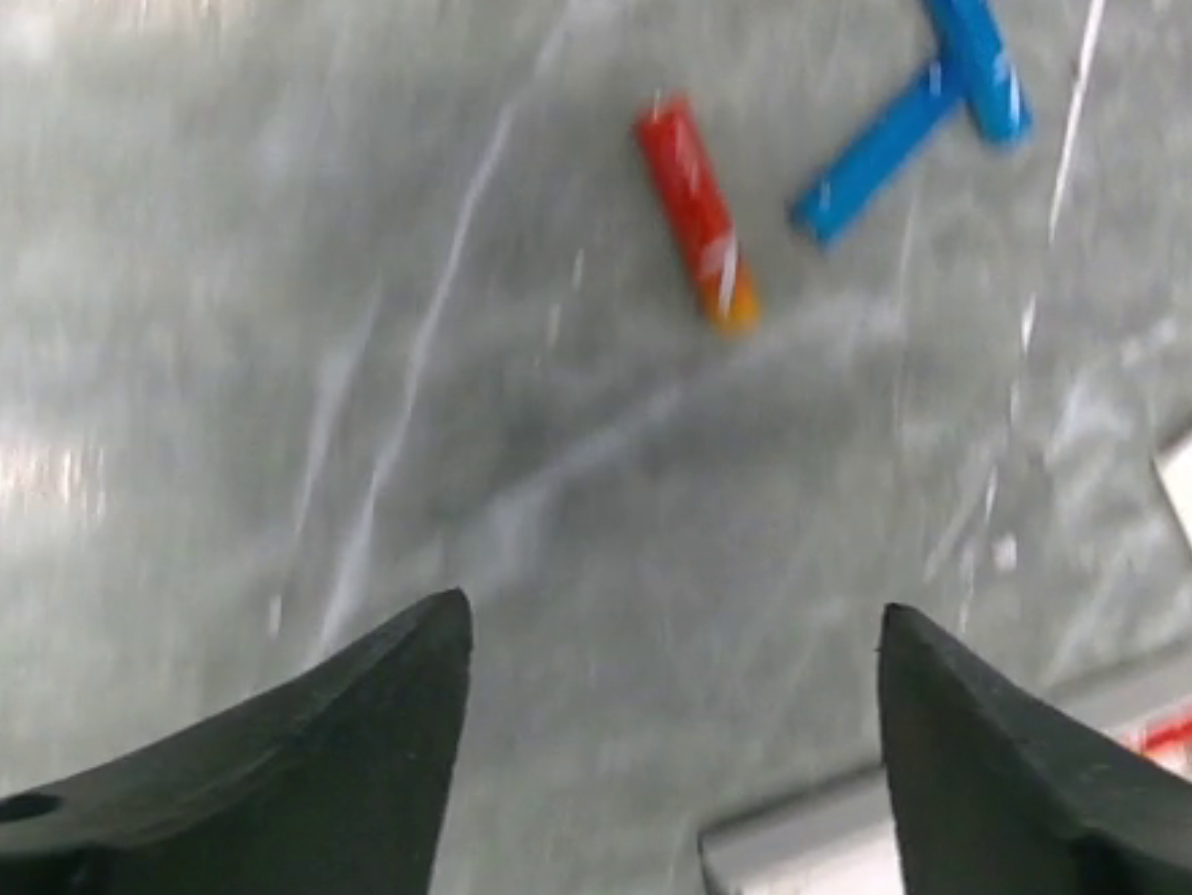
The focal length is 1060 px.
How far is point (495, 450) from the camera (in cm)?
20.2
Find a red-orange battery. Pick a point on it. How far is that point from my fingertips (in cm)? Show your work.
Where the fingertips would meet: pixel (673, 624), depth ≈ 14.9 cm
Red-orange battery: pixel (685, 182), depth ≈ 19.0 cm
Forward = object depth - fingertip depth = 19.0 - 14.9 = 4.1 cm
Right of the fingertips ≈ 0.1 cm
Down from the fingertips ≈ -7.4 cm
Total distance = √(forward² + right² + down²) = √(4.1² + 0.1² + (-7.4)²) = 8.5 cm
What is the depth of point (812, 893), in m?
0.238
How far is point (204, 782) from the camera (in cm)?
8.2
